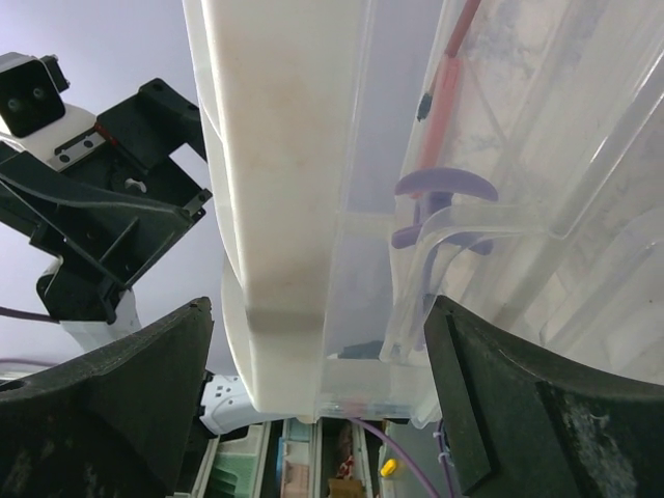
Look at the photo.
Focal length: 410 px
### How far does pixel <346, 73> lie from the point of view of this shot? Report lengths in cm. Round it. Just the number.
8

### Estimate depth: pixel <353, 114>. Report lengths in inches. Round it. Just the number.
4

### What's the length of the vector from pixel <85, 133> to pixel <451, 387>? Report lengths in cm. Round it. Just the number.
30

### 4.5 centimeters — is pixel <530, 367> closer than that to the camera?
No.

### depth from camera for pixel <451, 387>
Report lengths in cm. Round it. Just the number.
12

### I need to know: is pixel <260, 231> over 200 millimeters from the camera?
No.

